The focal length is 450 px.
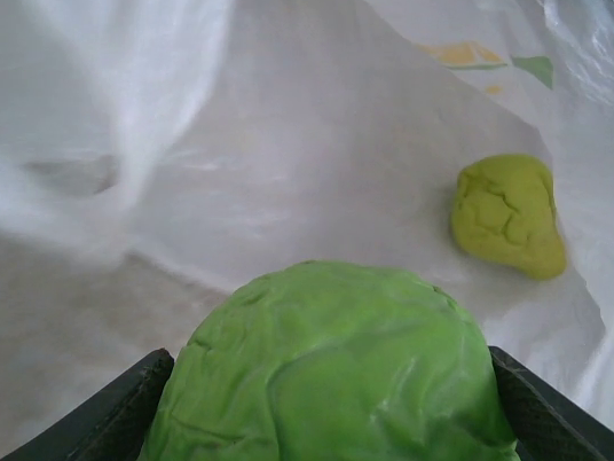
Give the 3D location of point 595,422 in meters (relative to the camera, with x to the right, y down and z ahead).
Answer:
(0.041, 0.027, 0.063)

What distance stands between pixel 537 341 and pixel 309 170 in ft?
0.648

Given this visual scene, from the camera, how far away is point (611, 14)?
0.449ft

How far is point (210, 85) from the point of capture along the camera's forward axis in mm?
251

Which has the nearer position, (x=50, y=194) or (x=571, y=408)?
(x=571, y=408)

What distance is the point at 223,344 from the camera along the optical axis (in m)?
0.079

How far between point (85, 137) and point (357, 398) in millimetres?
193

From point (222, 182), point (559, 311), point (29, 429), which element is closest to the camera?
point (29, 429)

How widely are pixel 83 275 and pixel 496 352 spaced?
0.167 m

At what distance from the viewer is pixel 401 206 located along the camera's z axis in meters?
0.286

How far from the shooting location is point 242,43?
0.892 feet

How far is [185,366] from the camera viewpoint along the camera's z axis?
0.264 feet

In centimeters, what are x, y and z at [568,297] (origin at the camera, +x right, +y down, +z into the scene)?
(20.0, 5.1, 33.6)

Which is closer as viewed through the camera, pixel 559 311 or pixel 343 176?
pixel 343 176

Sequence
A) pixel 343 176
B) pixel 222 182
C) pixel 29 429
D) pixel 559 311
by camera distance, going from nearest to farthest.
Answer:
1. pixel 29 429
2. pixel 222 182
3. pixel 343 176
4. pixel 559 311

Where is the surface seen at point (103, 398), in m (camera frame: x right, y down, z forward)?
(-0.033, 0.027, 0.073)

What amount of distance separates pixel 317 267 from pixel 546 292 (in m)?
0.297

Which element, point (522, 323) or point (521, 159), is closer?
point (521, 159)

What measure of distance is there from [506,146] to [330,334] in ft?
1.124

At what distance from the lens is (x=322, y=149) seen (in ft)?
0.894

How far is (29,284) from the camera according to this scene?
7.12 inches

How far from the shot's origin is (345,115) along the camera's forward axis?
0.291 metres

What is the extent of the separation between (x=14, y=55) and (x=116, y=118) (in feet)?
0.169
